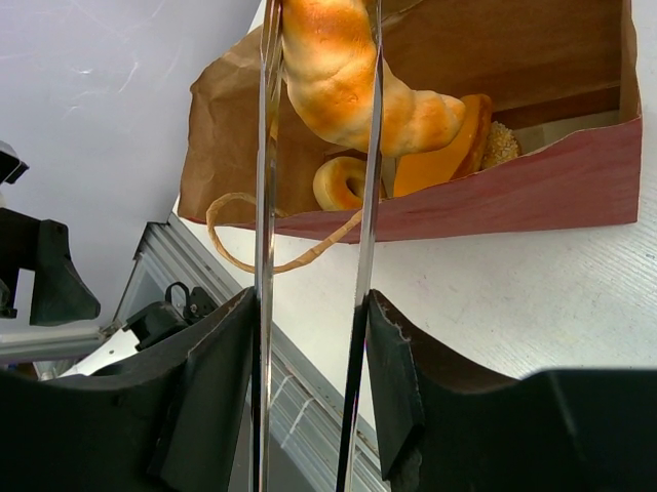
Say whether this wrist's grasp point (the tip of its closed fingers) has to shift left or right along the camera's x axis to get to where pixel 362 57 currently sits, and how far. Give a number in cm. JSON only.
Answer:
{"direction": "right", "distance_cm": 1.8}

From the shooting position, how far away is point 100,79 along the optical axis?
0.641m

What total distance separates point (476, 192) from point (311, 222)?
0.396 feet

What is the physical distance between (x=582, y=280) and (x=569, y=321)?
0.043 m

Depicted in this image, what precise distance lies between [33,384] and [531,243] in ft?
1.483

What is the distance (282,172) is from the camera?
42.2cm

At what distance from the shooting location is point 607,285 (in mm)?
379

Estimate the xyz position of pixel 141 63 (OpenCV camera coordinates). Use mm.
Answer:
(-315, -318, 669)

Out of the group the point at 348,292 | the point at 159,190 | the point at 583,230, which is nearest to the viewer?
the point at 583,230

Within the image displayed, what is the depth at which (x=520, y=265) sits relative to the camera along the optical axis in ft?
1.395

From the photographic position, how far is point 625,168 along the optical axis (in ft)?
0.701

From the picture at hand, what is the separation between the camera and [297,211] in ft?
1.475

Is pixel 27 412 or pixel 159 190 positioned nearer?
pixel 27 412

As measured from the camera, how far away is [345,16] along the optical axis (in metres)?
0.135

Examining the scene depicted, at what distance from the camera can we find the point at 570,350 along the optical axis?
0.393m

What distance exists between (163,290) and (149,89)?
0.384 m

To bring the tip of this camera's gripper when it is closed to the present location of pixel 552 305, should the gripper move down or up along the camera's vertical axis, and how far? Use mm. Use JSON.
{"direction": "down", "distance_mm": 38}

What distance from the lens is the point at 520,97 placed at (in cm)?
36.1

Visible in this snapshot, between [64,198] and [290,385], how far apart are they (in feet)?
1.685

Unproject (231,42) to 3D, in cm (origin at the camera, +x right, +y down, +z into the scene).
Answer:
(-18.4, -39.6, 75.4)

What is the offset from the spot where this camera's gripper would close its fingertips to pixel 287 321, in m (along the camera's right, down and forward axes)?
(-0.056, 0.089, 0.464)

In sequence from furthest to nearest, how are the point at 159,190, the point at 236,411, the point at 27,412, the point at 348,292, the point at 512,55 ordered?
the point at 159,190
the point at 348,292
the point at 512,55
the point at 236,411
the point at 27,412

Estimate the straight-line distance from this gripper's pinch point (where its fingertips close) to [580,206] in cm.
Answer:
24.2

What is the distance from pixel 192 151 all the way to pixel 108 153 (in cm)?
46.9

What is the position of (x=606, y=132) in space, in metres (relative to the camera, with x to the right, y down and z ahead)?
(0.119, -0.051, 0.171)

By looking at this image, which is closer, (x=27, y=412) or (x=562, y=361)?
(x=27, y=412)
